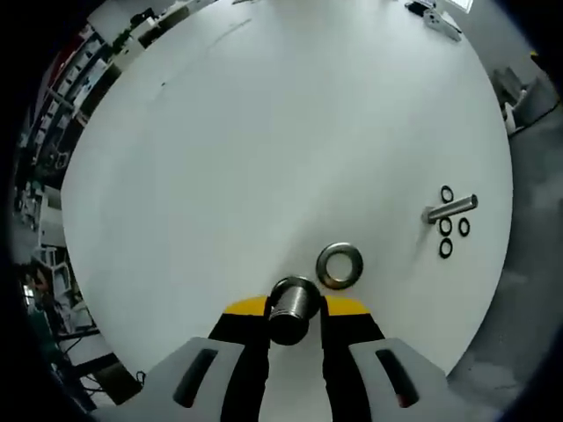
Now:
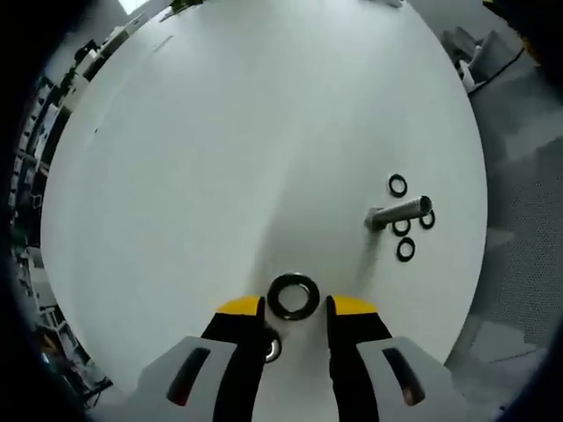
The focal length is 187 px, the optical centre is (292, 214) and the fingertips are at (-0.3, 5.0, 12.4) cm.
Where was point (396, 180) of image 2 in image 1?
[445, 190]
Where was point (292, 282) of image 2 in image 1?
[340, 251]
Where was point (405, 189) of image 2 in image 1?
[452, 198]
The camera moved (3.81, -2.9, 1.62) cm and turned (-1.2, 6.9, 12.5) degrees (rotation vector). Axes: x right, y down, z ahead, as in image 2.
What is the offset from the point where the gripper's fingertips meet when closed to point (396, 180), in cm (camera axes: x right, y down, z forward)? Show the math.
Same point in image 1: (445, 190)
Lens distortion: too large to triangulate
Depth ≈ 13.3 cm
Right of the camera ≈ 8.4 cm
Down from the camera ≈ -2.7 cm
From the fingertips = (right, down, depth) - fingertips = (8.4, -2.7, 13.3) - (-0.3, 5.0, 12.4) = (8.7, -7.7, 0.9) cm
Is that point where the fingertips would close? no
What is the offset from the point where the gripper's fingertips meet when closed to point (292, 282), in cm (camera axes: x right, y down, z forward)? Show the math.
Same point in image 1: (340, 251)
Lens distortion: too large to triangulate
Depth ≈ 12.6 cm
Right of the camera ≈ -0.1 cm
Down from the camera ≈ 4.9 cm
From the fingertips = (right, down, depth) - fingertips = (-0.1, 4.9, 12.6) - (-0.3, 5.0, 12.4) = (0.2, -0.1, 0.2) cm
Is that point where the fingertips would close? yes
